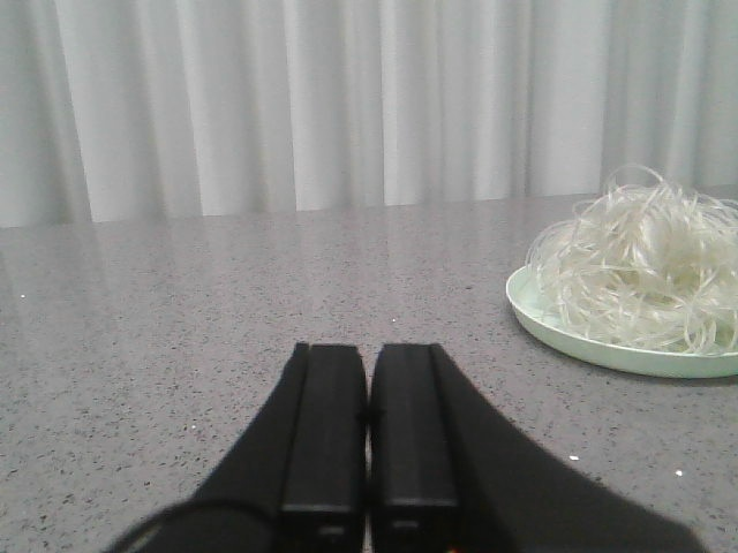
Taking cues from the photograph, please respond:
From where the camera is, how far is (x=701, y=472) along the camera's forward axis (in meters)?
0.248

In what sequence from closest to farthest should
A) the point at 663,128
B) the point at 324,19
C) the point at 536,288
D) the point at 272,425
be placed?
the point at 272,425
the point at 536,288
the point at 324,19
the point at 663,128

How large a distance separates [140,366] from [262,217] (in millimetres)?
430

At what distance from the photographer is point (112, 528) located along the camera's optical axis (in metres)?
0.238

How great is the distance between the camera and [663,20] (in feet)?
2.491

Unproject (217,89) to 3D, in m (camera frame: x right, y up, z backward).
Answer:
(-0.204, 0.216, -0.758)

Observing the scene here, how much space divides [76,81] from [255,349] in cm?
55.1

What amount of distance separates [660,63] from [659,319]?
0.581 meters

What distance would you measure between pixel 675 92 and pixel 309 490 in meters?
0.853

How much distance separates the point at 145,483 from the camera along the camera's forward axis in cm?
26.4

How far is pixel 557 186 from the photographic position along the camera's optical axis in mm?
815

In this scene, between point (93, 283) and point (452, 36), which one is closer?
point (93, 283)

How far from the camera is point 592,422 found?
28.8 cm

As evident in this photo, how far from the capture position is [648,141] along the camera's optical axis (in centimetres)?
81.1

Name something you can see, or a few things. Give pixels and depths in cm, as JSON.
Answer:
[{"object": "plate", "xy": [599, 350], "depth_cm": 32.6}]

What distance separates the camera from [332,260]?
1.889 ft

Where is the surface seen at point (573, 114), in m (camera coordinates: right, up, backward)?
(0.281, 0.188, -0.783)

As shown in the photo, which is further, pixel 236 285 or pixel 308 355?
pixel 236 285
